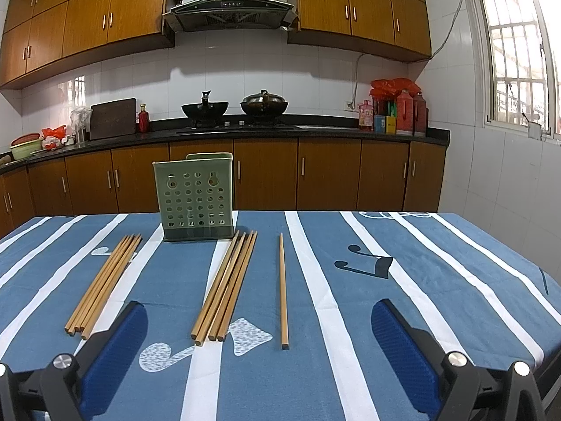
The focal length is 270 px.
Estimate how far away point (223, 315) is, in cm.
29.1
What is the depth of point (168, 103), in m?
1.887
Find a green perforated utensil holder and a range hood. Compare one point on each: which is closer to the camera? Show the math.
Green perforated utensil holder: at (194, 188), depth ≈ 44.2 cm
Range hood: at (231, 4), depth ≈ 127.8 cm
Compare the depths: 44.2 < 127.8
Closer to the camera: green perforated utensil holder
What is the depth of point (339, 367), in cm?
22.2
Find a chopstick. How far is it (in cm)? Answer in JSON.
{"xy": [282, 266], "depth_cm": 38.9}
